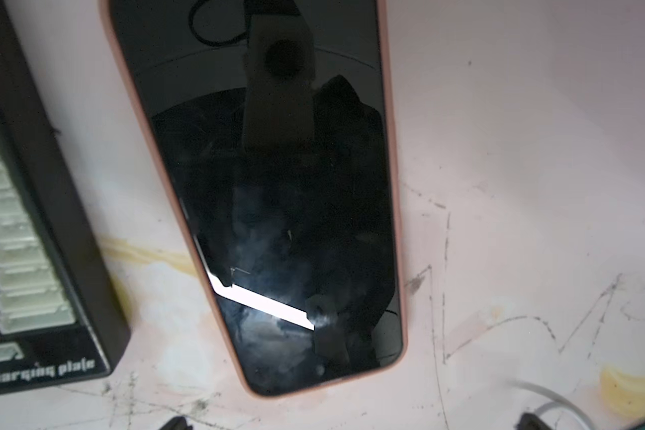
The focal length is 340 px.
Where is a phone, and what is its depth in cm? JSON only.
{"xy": [247, 34], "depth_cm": 9.3}
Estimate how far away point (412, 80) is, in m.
0.11
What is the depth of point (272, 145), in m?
0.10
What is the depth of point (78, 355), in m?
0.11
